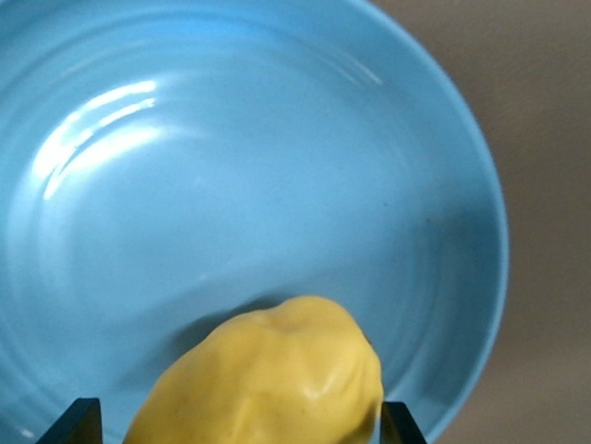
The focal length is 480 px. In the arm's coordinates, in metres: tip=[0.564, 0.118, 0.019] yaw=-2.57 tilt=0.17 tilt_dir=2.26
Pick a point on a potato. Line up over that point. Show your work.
Potato: at (254, 413)
Where the gripper would land: (245, 411)
Offset right in the image ≈ 0.004 m
Offset up in the image ≈ 0.019 m
Image right, in the arm's axes = (cos(yaw), sin(yaw)) = (cos(-2.57), sin(-2.57)) = (-0.841, -0.541)
Image up, in the arm's axes = (-sin(yaw), cos(yaw)) = (0.541, -0.841)
Move = offset right × image right + offset up × image up = 0.004 × (-0.841, -0.541) + 0.019 × (0.541, -0.841) = (0.007, -0.018) m
Goal = tip + move = (0.564, 0.118) + (0.007, -0.018) = (0.571, 0.100) m
Distance to move = √(0.007² + (-0.018)²) = 0.019 m
Lined up before moving (within 0.02 m)? 0.019 < 0.02, so yes
